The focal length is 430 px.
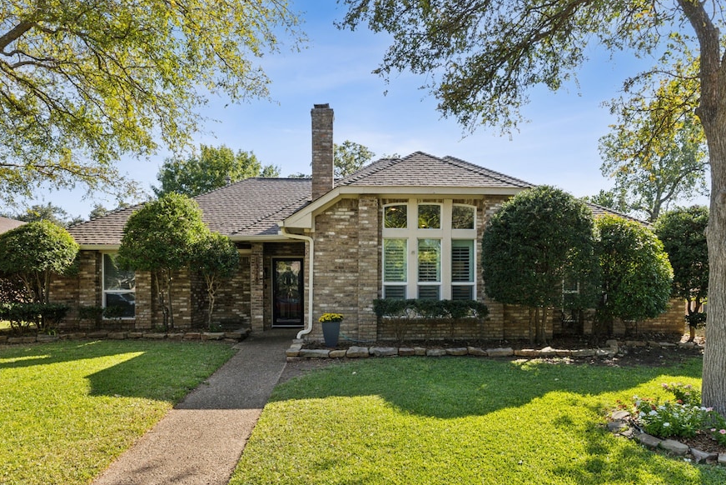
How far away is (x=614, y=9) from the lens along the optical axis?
5.49 metres

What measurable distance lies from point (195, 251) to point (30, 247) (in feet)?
14.6

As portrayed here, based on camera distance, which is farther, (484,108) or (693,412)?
(484,108)

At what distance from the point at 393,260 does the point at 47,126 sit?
8.84 meters

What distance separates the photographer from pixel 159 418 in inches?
227

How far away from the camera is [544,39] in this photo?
717 cm

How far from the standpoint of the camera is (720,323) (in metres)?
5.06

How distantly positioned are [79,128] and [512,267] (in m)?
10.1

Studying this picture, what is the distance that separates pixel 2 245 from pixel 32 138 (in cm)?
350

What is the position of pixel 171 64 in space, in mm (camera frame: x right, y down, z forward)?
(-4046, -3760, 9063)

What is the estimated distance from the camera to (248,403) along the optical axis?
638 centimetres

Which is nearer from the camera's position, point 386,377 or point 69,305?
point 386,377

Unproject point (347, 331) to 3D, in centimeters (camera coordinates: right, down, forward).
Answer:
(-38, 213, 1047)

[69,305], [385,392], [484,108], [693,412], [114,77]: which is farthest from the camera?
[69,305]

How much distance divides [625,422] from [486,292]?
4753 mm

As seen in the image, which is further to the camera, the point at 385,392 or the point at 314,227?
the point at 314,227

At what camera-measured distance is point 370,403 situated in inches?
234

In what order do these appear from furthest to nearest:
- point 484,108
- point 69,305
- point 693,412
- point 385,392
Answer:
point 69,305
point 484,108
point 385,392
point 693,412

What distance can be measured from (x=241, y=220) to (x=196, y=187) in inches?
851

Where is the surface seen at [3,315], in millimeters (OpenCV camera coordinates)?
(-9581, 1939, 11516)

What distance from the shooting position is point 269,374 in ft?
26.0

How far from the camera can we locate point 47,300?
40.9ft

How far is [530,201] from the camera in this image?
9.23 metres
